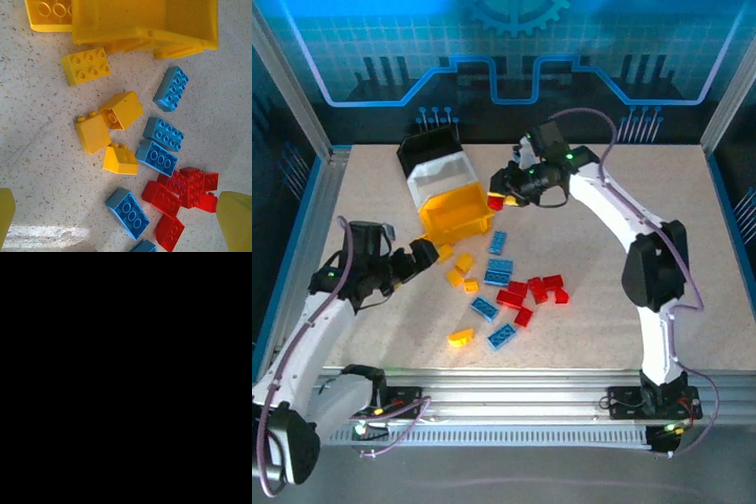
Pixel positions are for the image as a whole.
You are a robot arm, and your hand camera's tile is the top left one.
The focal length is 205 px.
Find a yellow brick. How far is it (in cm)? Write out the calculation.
Position in the image: (85, 65)
Opposite edges: (64, 72), (108, 59)
Apparent span = sqrt((108 - 64)^2 + (72 - 59)^2) = 46 px
True span ≈ 5.2 cm
Depth = focal length * true span / apparent span = 205 * 5.2 / 46 = 23.2 cm
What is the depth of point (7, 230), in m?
0.090
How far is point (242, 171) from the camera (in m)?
0.484
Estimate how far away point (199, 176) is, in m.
0.345
